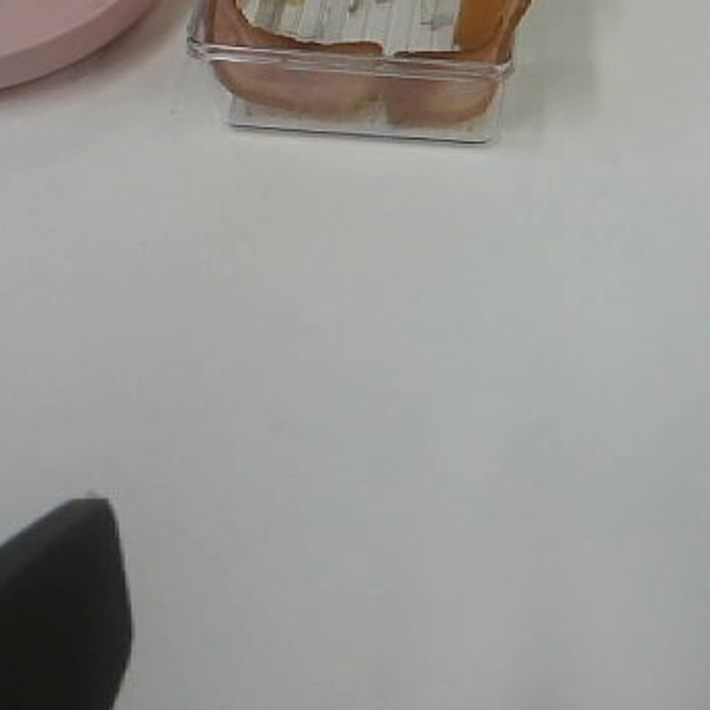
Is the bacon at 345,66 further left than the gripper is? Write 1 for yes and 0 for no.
1
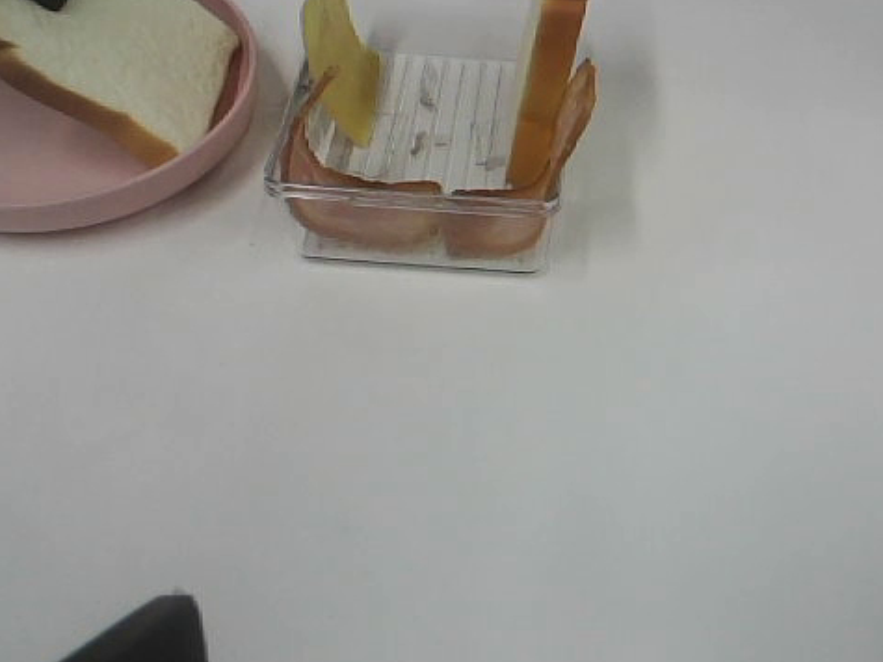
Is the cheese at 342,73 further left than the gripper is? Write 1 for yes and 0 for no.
1
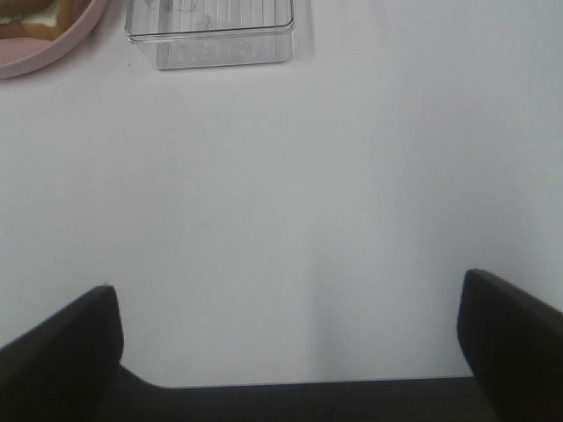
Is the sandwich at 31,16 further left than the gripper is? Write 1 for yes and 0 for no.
1
